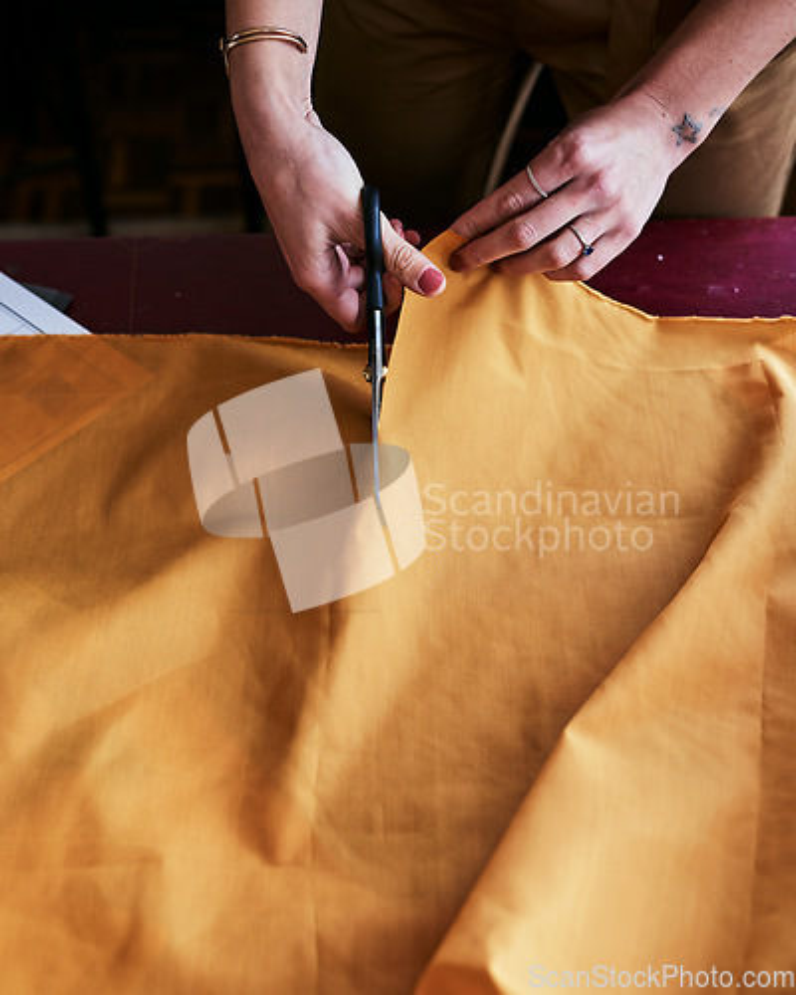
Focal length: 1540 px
The camera sees the gold bracelet at a depth of 106 cm.
The camera sees the scissors at a depth of 97 cm.
The camera sees pixel (357, 719) at a depth of 90 cm.
The camera sees pixel (522, 743) at a depth of 89 cm.
The camera sees pixel (649, 586) at a depth of 95 cm.
The camera sees pixel (432, 484) at a depth of 100 cm.
The real-world distance between the gold bracelet at (261, 38) and the scissors at (375, 315) is approximately 23 cm.
